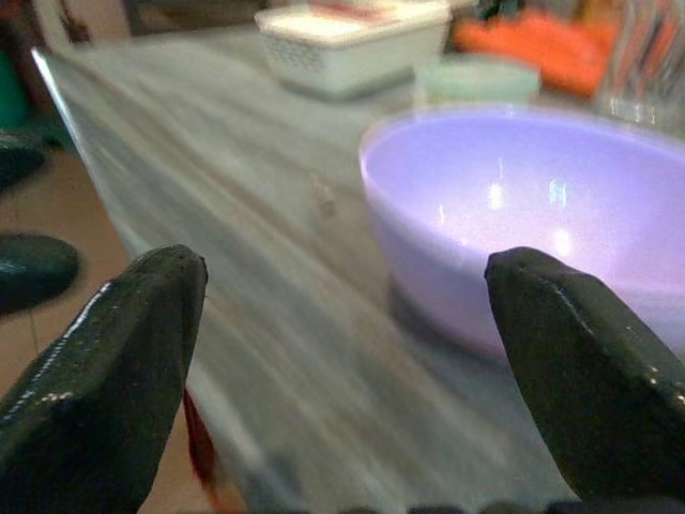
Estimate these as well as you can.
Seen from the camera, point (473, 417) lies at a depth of 15.0 cm.
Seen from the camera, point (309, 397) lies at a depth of 15.7 cm.
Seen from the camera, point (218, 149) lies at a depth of 32.6 cm.
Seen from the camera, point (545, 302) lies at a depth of 7.7 cm.
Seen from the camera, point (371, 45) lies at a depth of 36.8 cm.
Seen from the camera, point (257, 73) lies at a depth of 49.4 cm.
